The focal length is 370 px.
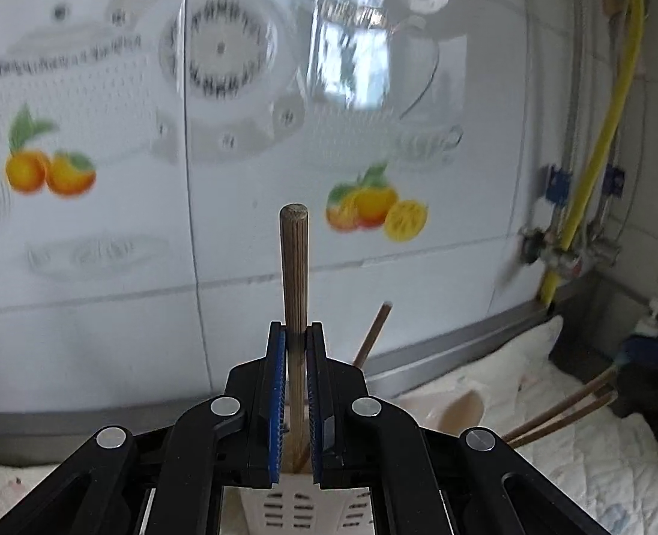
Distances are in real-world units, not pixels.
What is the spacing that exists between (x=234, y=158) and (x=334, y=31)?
0.11m

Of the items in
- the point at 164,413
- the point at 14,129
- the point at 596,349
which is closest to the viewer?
the point at 14,129

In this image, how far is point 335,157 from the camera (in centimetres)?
26.0

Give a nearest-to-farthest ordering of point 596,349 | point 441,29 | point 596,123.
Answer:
point 441,29 < point 596,123 < point 596,349

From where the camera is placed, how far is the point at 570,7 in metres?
0.30

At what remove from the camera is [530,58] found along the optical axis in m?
0.30

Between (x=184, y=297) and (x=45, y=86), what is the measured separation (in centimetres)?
17.7

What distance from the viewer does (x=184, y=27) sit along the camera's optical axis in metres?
0.18

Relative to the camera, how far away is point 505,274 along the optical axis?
416 mm

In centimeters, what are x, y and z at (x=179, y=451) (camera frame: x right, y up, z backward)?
(-2.9, -3.8, -6.3)

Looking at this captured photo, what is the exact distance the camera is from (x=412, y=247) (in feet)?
1.08

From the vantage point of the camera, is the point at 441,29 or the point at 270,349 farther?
the point at 441,29

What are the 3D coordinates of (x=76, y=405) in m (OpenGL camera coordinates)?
(-0.214, -0.125, -0.250)

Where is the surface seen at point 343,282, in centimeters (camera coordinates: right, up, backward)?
(1.2, -1.3, -31.1)

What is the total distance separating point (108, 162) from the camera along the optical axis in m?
0.19

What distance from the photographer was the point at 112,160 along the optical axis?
194 millimetres

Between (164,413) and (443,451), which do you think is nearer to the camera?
(443,451)

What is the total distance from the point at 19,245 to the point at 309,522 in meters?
0.29

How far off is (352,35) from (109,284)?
0.25 m

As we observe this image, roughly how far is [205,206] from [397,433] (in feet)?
0.67

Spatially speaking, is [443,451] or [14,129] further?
[14,129]

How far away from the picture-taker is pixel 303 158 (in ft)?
0.82

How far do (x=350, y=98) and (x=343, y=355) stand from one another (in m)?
0.23
